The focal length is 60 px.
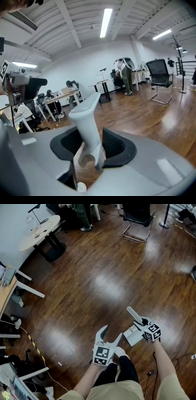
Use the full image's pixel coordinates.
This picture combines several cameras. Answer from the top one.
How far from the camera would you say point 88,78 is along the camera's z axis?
2.65 m

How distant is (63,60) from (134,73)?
324.8cm

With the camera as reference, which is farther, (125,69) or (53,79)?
(53,79)

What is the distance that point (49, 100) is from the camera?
4.787 ft

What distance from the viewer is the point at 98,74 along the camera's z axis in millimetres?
2007

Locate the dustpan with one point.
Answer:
(86, 118)

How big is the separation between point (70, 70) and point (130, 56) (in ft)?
10.49

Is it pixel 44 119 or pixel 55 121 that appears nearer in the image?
pixel 55 121

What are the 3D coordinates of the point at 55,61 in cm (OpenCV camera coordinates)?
(-214.1, -187.5, 220.8)

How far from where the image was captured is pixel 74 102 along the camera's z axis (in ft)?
8.22

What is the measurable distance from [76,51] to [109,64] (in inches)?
68.41

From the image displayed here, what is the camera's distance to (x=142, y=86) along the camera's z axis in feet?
7.76

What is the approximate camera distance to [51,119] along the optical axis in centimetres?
185.8

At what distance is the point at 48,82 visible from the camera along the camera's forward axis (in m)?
2.50

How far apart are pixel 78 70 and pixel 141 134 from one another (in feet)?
9.88

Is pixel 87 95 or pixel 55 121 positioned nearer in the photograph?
pixel 55 121

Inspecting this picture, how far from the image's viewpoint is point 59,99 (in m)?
1.43

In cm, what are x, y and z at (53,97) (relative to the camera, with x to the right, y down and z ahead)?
(-168.8, -2.9, 184.1)
